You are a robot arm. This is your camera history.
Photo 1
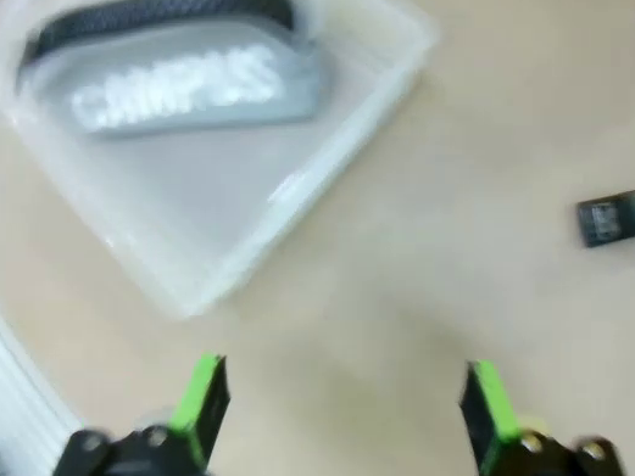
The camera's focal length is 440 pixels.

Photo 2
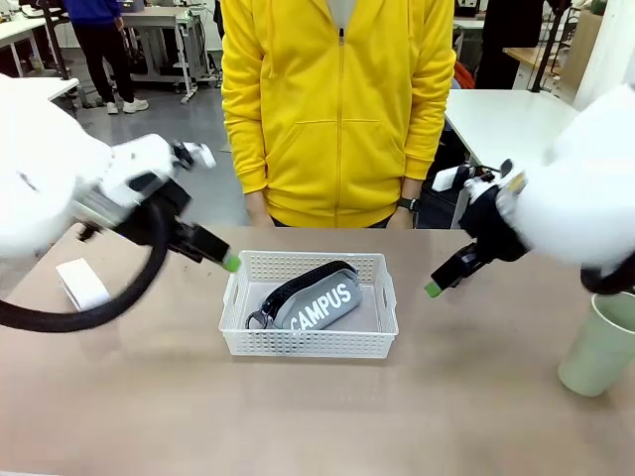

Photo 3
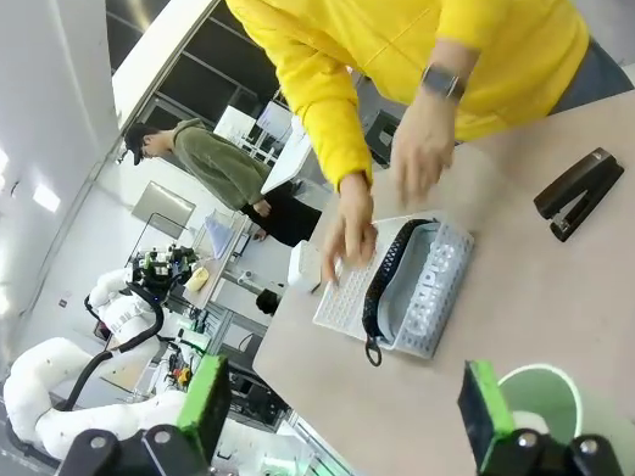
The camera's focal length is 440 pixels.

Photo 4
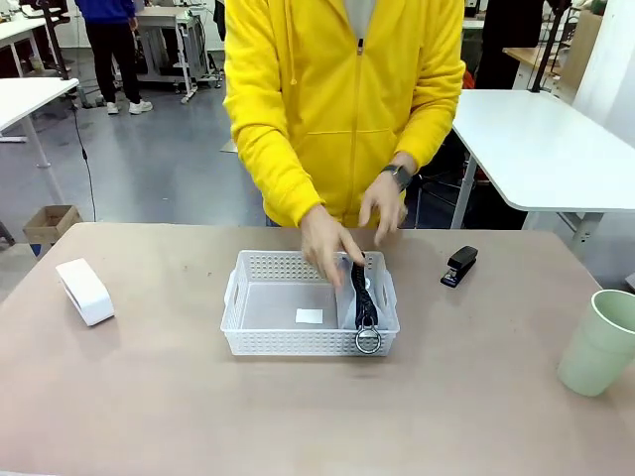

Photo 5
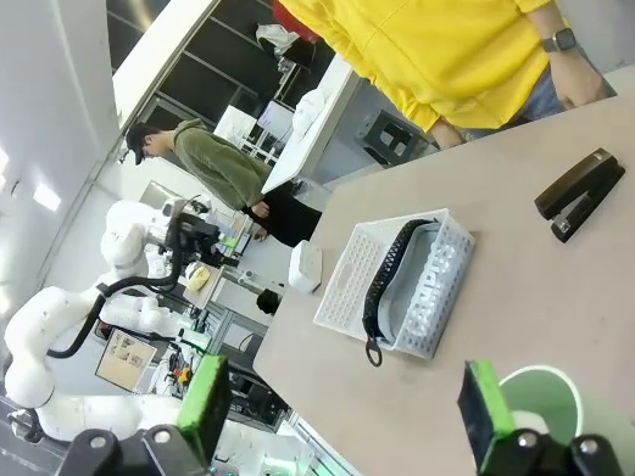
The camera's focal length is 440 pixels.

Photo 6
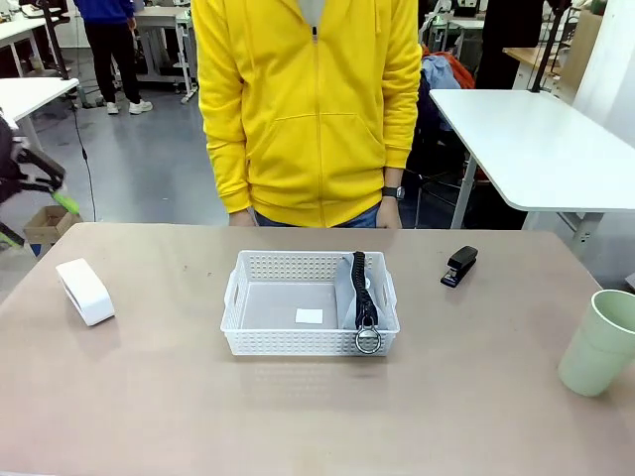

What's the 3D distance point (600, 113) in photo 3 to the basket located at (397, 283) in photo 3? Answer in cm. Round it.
The 3D distance between point (600, 113) in photo 3 and the basket located at (397, 283) in photo 3 comes to 40 cm.
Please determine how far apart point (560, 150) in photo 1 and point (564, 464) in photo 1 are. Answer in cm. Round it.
Point (560, 150) in photo 1 and point (564, 464) in photo 1 are 22 cm apart.
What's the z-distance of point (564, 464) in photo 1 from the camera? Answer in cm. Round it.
Along the camera's viewing axis, point (564, 464) in photo 1 is 9 cm out.
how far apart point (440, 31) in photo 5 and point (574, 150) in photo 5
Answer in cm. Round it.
Point (440, 31) in photo 5 and point (574, 150) in photo 5 sit about 30 cm from each other.
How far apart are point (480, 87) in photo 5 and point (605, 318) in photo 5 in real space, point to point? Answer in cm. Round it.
Point (480, 87) in photo 5 and point (605, 318) in photo 5 are 48 cm apart.
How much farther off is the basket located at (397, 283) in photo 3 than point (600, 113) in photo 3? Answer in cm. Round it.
The extra depth of the basket located at (397, 283) in photo 3 over point (600, 113) in photo 3 is 20 cm.
